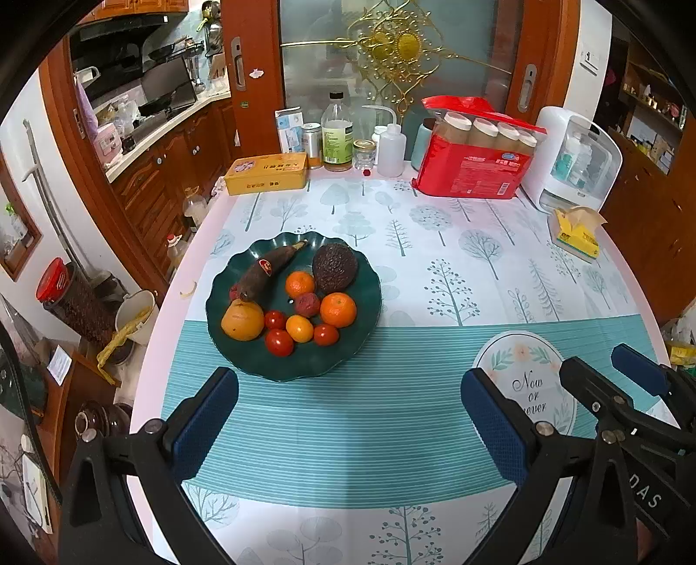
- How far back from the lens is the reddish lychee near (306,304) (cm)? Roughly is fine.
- around 32 centimetres
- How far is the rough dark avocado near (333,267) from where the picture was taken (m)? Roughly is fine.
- around 0.34 metres
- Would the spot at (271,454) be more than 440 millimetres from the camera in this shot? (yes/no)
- no
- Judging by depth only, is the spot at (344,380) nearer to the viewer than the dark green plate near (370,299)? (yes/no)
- yes
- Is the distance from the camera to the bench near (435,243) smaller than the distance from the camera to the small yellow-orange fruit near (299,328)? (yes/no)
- no
